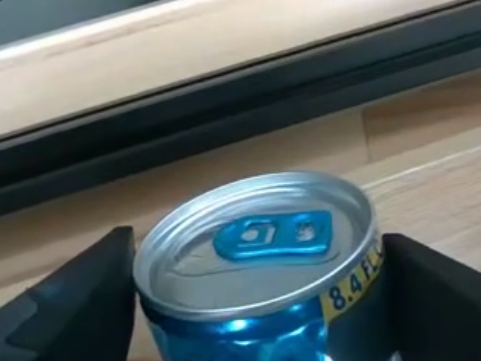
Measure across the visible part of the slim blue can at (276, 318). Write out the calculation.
Actual span ≈ 4.2 cm
Edges: (158, 345), (383, 294)
Span in the image = √((383 - 158)² + (345 - 294)²) = 231 px
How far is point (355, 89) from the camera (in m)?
0.15
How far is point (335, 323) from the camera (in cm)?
8.4
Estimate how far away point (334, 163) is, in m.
0.17
